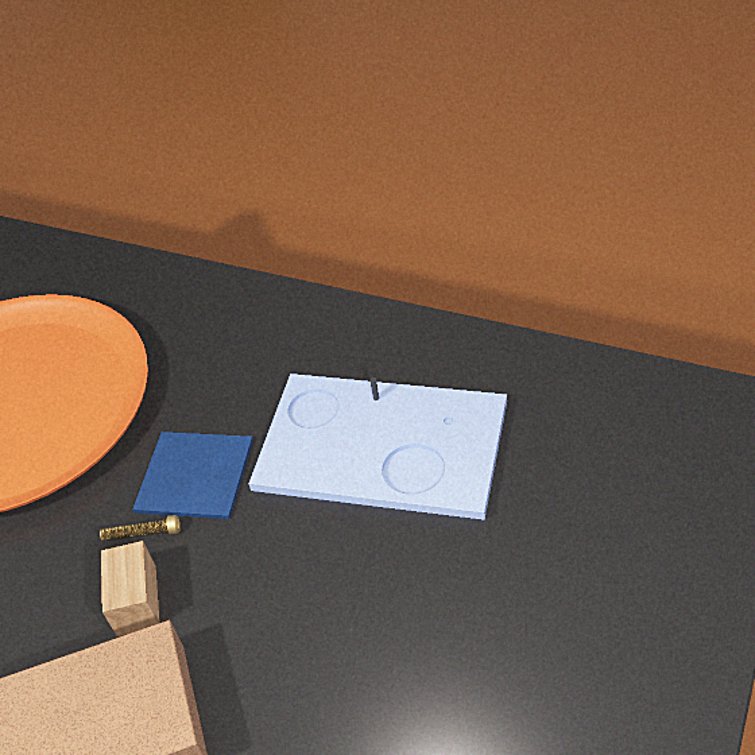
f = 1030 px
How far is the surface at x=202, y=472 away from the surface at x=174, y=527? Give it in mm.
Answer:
64 mm
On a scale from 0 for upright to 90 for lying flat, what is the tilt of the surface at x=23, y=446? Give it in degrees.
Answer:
90 degrees
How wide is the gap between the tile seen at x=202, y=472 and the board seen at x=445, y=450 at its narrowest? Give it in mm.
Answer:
12 mm
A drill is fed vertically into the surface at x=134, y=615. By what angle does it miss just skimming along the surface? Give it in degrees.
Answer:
0 degrees
